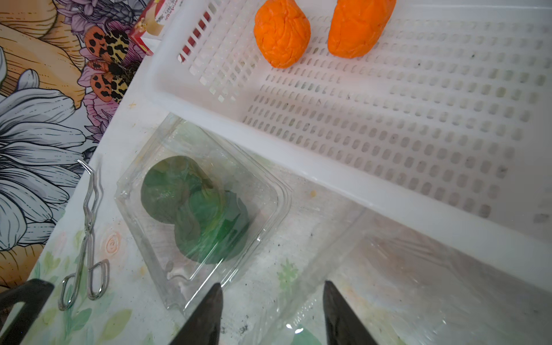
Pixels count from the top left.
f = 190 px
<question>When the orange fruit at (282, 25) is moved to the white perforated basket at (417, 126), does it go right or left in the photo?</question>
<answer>right</answer>
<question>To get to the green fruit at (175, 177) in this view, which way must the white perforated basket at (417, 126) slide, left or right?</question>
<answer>left</answer>
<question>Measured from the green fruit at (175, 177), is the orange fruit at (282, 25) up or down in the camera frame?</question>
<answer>up</answer>
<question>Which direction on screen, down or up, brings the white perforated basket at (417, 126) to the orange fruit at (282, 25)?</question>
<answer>up</answer>
